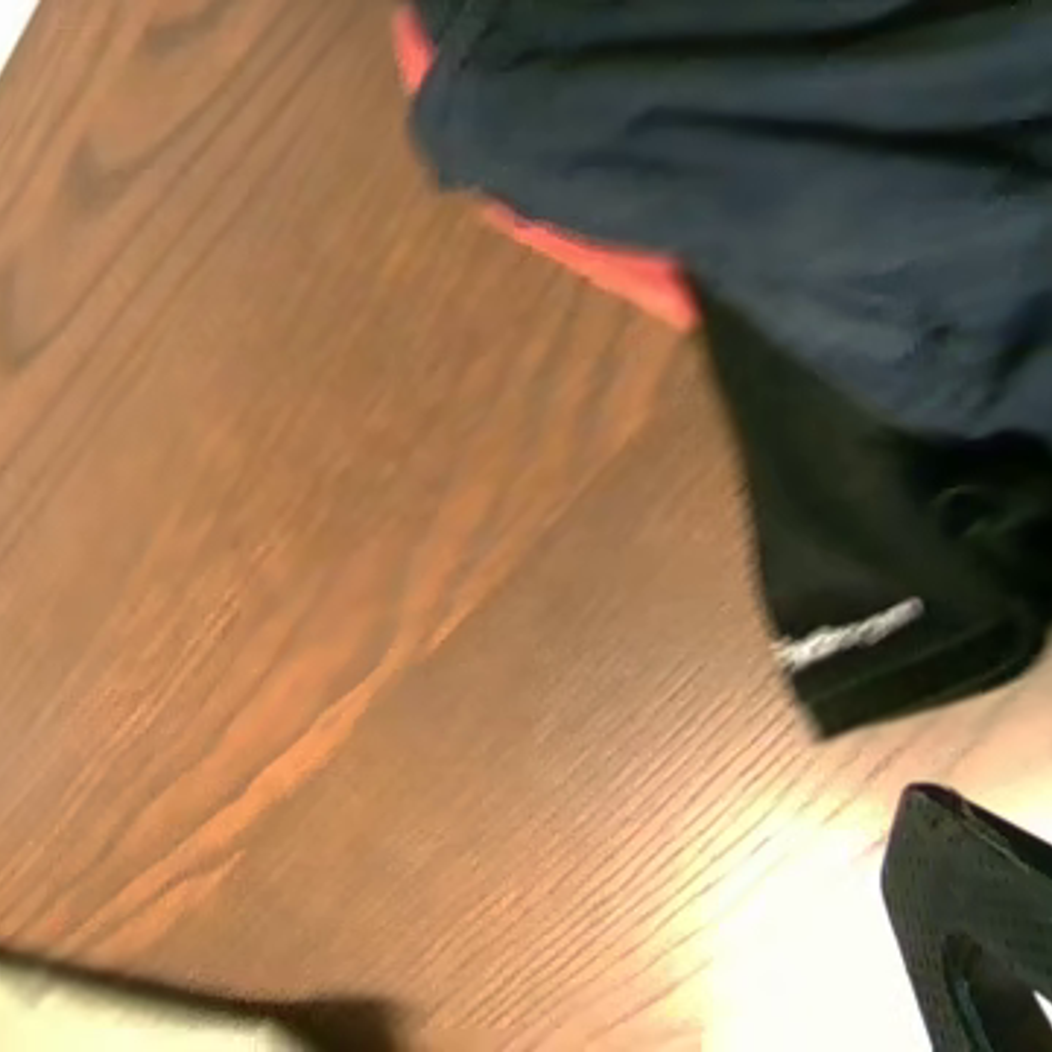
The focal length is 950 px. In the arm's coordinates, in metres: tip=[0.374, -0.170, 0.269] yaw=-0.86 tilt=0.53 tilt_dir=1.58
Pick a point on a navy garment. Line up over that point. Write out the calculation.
Navy garment: at (889, 176)
Going straight down, the gripper lands at: (723, 553)
Gap right in the image ≈ 0.047 m
Gap up in the image ≈ 0.118 m
Image right, in the arm's axes = (cos(yaw), sin(yaw)) = (cos(-0.86), sin(-0.86)) = (0.652, -0.758)
Image up, in the arm's axes = (-sin(yaw), cos(yaw)) = (0.758, 0.652)
Move = gap right × image right + gap up × image up = 0.047 × (0.652, -0.758) + 0.118 × (0.758, 0.652) = (0.120, 0.041) m
Goal = tip + move = (0.374, -0.170) + (0.120, 0.041) = (0.494, -0.129) m
Length of the move = √(0.120² + 0.041²) = 0.127 m
Already lined up (within 0.02 m)? 0.127 ≥ 0.02, so no
